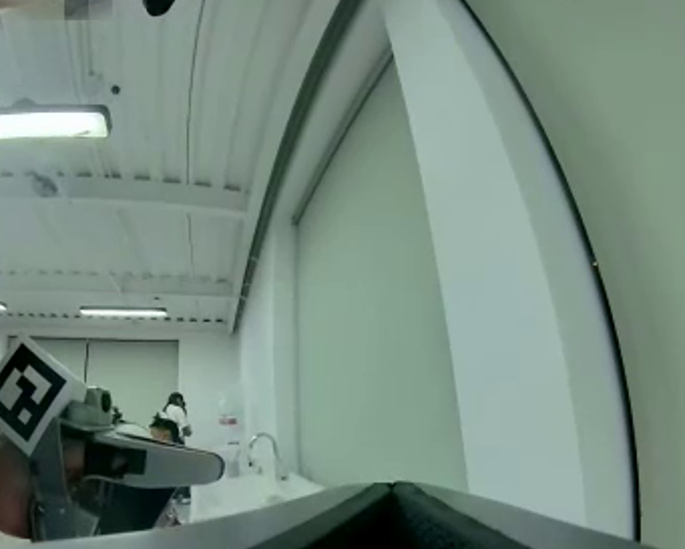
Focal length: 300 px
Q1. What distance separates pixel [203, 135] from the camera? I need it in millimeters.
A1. 2026 mm.

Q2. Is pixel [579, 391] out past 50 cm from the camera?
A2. No.

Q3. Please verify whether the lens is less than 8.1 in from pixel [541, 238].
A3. No.

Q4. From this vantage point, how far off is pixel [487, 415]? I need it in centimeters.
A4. 39.2 cm.

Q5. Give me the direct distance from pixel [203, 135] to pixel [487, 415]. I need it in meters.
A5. 2.331 m.

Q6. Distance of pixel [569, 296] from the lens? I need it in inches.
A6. 14.2 in.

